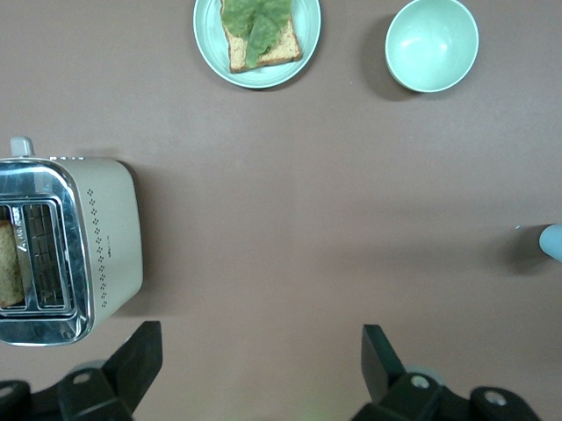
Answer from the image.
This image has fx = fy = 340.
Input: Along the gripper's forward direction, how far do the fingertips have left to the toaster at (71, 250)?
Output: 27.0 centimetres or so.
Input: Sideways move to line up with the toaster at (71, 250), please.
Output: Close to 26.3 centimetres left.
